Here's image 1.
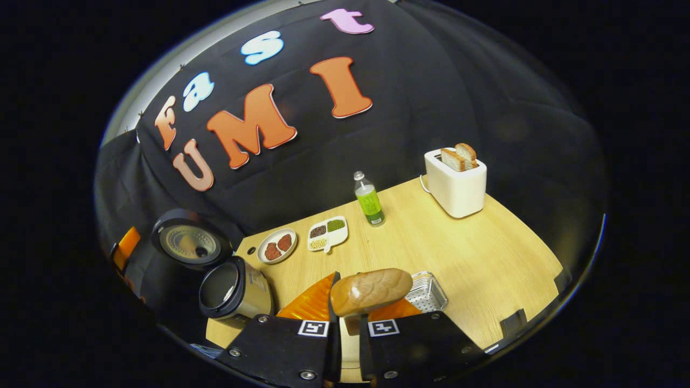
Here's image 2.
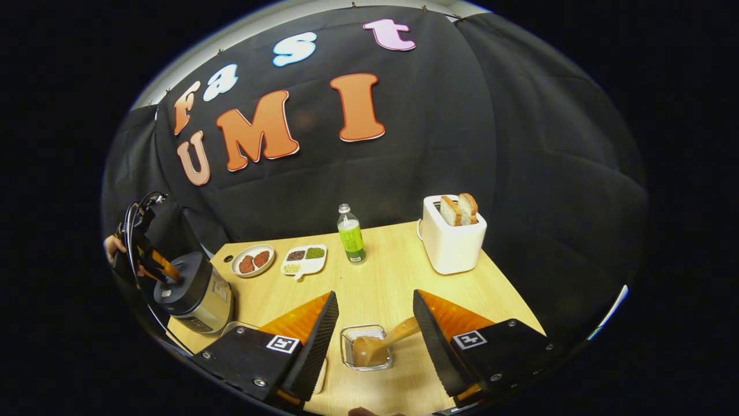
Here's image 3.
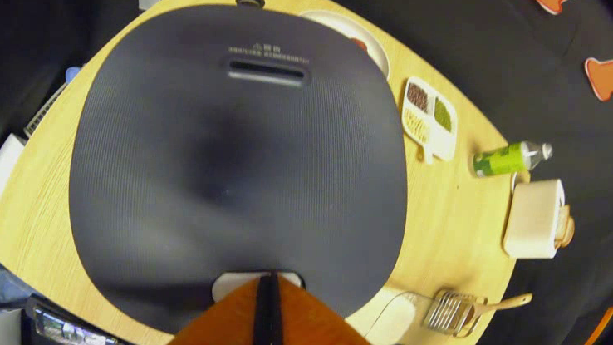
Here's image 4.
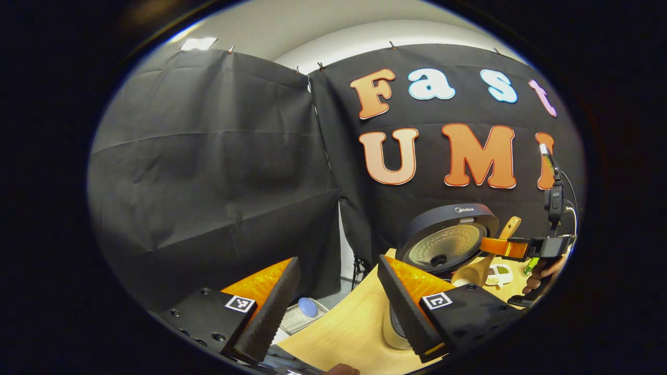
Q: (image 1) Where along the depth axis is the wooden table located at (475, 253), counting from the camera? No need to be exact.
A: 306 mm
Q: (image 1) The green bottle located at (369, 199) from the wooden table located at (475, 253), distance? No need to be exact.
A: 340 mm
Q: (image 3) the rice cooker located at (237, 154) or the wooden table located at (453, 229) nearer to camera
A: the rice cooker
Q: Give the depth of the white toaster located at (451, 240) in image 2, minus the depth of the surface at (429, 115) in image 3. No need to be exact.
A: -114 mm
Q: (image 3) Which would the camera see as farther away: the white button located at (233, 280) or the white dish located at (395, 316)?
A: the white dish
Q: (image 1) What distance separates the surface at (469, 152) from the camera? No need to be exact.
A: 348 mm
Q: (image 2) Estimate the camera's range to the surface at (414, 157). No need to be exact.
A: 642 mm
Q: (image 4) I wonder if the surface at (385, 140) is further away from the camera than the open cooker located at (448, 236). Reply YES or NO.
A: YES
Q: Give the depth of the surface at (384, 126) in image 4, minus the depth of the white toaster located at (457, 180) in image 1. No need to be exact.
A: 444 mm
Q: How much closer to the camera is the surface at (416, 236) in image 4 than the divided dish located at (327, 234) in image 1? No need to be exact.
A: 341 mm
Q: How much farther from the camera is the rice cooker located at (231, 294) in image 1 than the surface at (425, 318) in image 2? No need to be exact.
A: 169 mm
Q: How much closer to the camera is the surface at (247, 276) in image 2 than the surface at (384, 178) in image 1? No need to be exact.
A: 237 mm
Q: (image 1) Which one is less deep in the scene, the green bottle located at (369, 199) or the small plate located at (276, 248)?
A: the green bottle
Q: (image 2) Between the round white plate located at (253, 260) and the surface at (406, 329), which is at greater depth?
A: the round white plate located at (253, 260)
